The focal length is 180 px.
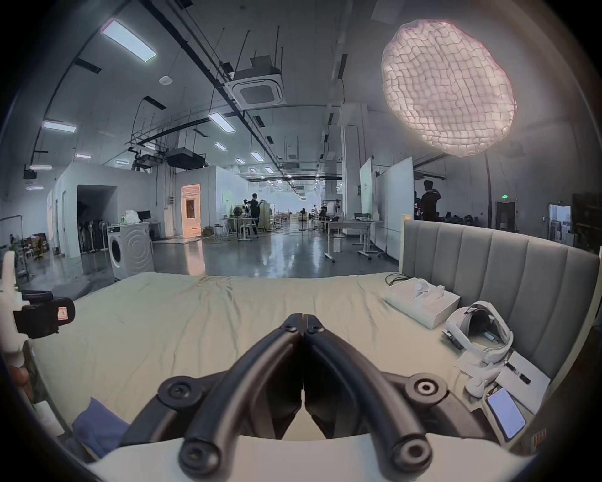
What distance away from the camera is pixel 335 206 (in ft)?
22.77

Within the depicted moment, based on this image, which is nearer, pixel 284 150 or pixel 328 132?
pixel 328 132

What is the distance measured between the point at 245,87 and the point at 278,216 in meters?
4.99

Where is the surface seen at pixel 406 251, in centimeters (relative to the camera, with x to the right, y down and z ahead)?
(67.0, 6.2, 100.4)

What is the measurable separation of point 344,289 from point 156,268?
3479 millimetres

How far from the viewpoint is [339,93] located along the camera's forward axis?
4123 millimetres

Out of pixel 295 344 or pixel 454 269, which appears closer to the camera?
pixel 295 344

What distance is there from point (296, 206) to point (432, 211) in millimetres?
5077

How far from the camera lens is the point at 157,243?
5.29 m

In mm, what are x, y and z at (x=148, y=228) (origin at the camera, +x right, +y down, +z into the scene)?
(-2424, -207, 2156)

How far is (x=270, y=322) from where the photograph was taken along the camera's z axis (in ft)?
2.01

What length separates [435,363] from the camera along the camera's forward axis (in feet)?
1.07

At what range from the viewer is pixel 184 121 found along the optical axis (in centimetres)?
411.1

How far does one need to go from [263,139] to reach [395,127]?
5534 mm

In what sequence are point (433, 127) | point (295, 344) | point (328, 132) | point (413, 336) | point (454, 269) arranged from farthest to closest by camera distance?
point (328, 132), point (433, 127), point (454, 269), point (413, 336), point (295, 344)

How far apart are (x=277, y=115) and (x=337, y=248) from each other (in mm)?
5686

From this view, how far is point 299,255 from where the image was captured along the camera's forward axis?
12.263 feet

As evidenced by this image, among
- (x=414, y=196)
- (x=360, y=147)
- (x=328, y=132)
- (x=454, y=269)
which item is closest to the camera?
(x=454, y=269)

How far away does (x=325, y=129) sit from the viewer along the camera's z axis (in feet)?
20.63

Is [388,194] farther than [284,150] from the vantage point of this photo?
No

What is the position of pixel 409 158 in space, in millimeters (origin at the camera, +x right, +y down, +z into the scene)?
(1700, -1299, 2285)

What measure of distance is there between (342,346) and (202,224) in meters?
7.89

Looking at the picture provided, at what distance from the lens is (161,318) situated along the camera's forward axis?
1.783 ft
